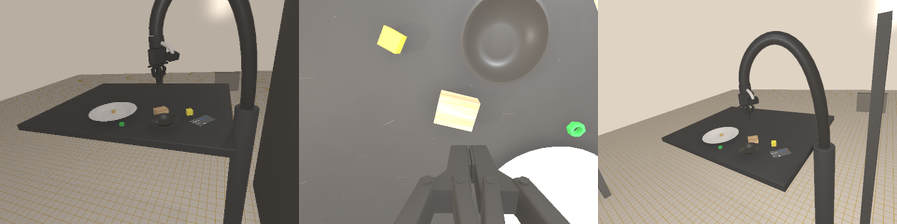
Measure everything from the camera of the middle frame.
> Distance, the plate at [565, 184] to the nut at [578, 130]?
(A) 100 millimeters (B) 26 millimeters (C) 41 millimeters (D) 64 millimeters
A
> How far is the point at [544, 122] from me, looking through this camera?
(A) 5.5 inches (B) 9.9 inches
B
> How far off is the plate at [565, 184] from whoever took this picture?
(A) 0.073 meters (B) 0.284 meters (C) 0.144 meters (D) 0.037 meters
B
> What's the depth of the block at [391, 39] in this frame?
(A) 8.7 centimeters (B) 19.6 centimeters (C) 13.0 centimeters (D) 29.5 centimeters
B
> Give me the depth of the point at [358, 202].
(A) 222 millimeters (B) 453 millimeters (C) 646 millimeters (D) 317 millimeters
D
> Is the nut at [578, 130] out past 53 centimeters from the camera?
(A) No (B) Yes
A
